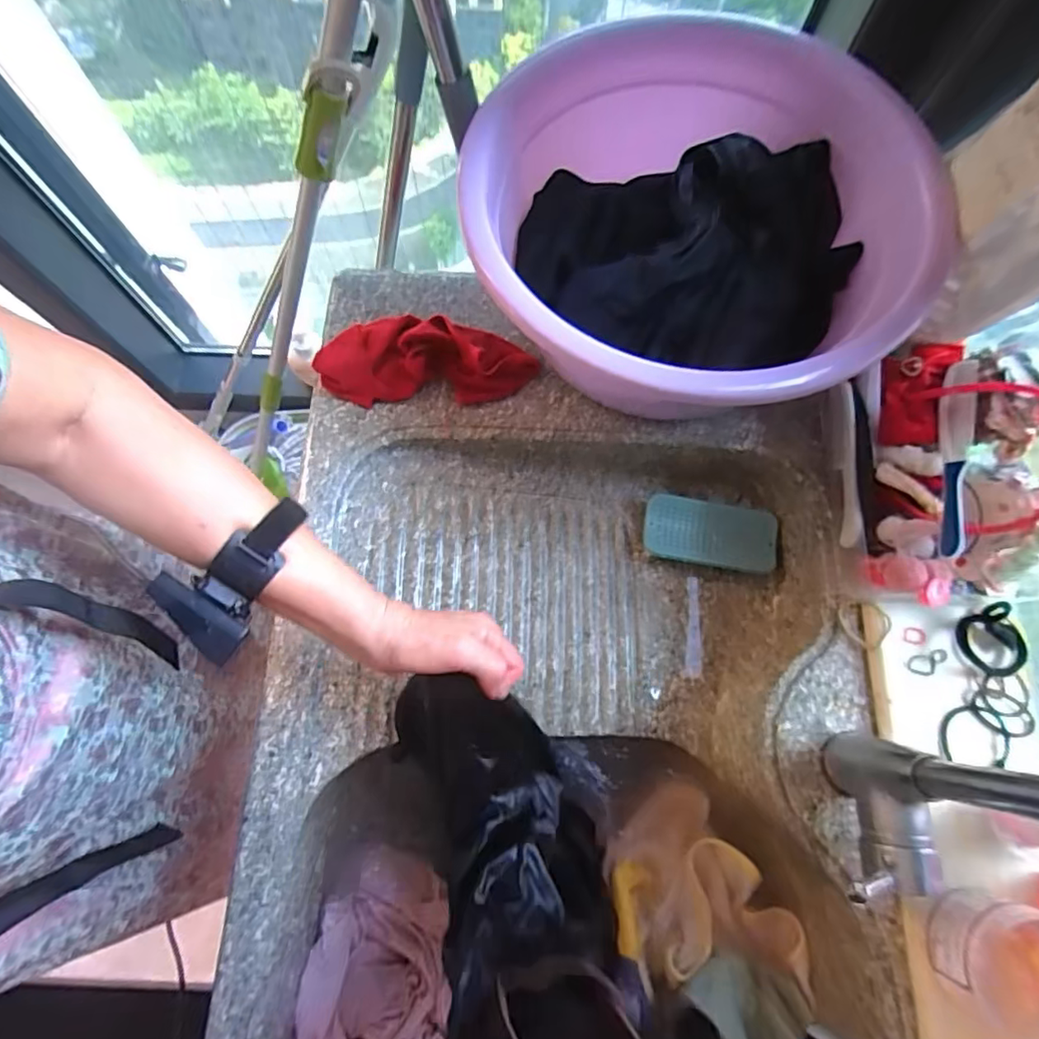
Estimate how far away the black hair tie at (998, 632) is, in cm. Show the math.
Opposite edges: (984, 606), (1013, 675)
Actual size ≈ 6.3 cm
Size in the image = √((1013 - 984)² + (675 - 606)²) = 75 px
Focal length ≈ 580 px
Distance = focal length × actual size / size in the image = 580 × 6.3 / 75 = 48.7 cm
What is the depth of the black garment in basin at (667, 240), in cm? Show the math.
Opposite edges: (514, 251), (863, 251)
Actual size ≈ 31.5 cm
Size in the image = 863 - 514 = 349 px
Distance = focal length × actual size / size in the image = 580 × 31.5 / 349 = 52.3 cm
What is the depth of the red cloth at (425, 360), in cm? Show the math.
Opposite edges: (312, 364), (539, 361)
Actual size ≈ 22.6 cm
Size in the image = √((539 - 312)² + (364 - 361)²) = 227 px
Distance = focal length × actual size / size in the image = 580 × 22.6 / 227 = 57.7 cm
